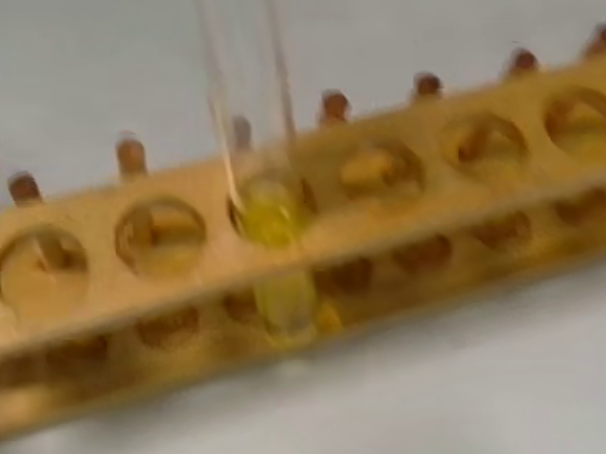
Which of the surface at (17, 99) and the surface at (336, 126) is the camera farther from? The surface at (17, 99)
Using depth, how far is the surface at (279, 176) from the surface at (29, 107)? 145 millimetres
I need the actual distance from the surface at (205, 260) to the surface at (329, 271), not the on-screen one. 87 millimetres
what is distance of the surface at (329, 271) to the camera 306 millimetres
Which is further into the scene, the surface at (279, 176) or the surface at (29, 107)? The surface at (29, 107)
camera to the surface at (205, 260) distance pls 226 millimetres
What is the distance between the camera and the surface at (267, 180)? 233 millimetres
